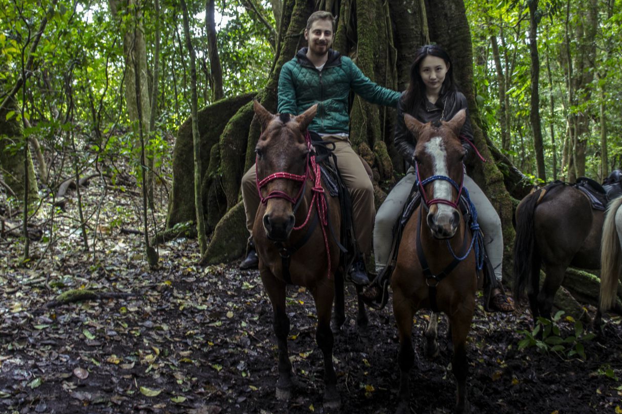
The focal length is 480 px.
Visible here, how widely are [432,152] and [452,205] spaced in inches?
17.9

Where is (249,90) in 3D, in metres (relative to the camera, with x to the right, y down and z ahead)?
(-1.98, -3.79, 15.64)

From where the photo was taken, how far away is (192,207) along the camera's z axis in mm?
8497

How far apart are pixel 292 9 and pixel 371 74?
6.50 ft

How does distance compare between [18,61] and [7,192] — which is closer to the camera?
[18,61]

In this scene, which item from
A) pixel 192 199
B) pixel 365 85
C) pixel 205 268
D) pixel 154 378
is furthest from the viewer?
pixel 192 199

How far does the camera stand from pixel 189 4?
873 cm

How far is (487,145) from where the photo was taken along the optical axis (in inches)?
269

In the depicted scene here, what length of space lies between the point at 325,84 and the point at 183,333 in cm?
294

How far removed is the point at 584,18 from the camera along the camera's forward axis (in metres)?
17.9

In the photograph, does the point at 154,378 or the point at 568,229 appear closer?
the point at 154,378

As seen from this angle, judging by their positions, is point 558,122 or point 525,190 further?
point 558,122

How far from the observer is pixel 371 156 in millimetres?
6364

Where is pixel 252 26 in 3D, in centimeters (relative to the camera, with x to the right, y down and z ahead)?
(-186, -575, 1535)

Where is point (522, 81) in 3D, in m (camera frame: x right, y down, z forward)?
(5.24, -3.13, 11.67)

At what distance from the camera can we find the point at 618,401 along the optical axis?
422 cm

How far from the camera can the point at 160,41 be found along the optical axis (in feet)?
46.1

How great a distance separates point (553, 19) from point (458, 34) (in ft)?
41.8

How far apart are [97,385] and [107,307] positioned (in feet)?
5.33

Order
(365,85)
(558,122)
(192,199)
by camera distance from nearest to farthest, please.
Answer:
(365,85), (192,199), (558,122)

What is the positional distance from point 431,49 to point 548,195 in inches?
107

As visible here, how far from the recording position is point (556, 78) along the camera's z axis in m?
21.1

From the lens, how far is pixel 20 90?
657 centimetres
